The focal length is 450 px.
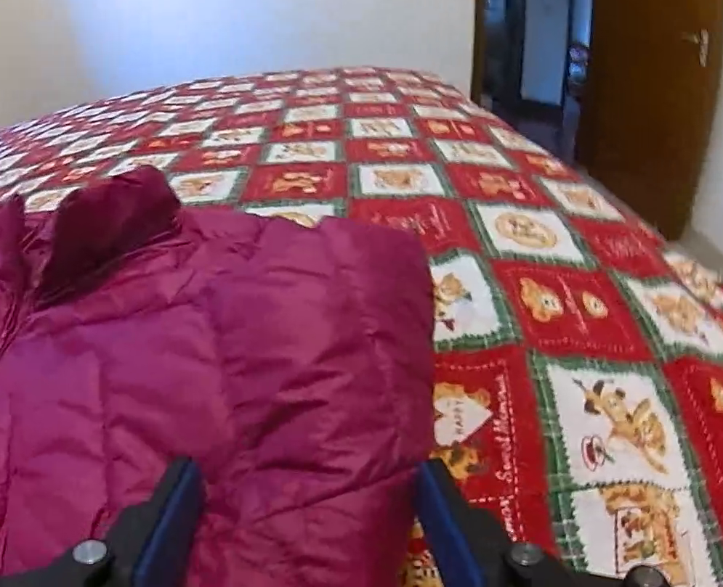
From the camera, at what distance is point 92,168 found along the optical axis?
0.489 m

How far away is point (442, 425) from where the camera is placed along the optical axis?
0.184 metres

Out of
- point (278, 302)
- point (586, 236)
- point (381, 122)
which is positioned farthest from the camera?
point (381, 122)

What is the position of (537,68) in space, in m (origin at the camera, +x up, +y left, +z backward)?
(2.088, -1.652, -3.488)

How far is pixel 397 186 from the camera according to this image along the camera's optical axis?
1.311 feet

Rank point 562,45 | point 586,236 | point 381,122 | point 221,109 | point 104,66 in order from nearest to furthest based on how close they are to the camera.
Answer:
1. point 586,236
2. point 381,122
3. point 221,109
4. point 104,66
5. point 562,45

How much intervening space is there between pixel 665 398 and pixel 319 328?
0.189m

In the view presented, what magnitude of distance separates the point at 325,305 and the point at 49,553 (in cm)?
14.1

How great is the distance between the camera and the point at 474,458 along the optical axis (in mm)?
170

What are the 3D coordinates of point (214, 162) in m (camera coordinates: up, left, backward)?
(0.152, 0.161, -0.470)

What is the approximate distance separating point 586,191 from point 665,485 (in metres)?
0.359

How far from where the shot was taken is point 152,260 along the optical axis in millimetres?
252

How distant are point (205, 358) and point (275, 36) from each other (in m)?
2.084

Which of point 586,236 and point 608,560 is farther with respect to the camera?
point 586,236

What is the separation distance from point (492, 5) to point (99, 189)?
399.0cm

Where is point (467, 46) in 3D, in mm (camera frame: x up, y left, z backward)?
(1241, -559, -1941)

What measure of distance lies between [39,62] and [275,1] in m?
1.211

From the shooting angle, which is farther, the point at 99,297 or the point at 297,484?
the point at 99,297

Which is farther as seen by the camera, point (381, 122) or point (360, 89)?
point (360, 89)

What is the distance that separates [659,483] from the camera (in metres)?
0.153

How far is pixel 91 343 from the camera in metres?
0.184

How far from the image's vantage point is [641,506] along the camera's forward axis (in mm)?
144

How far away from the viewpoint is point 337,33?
1843 mm
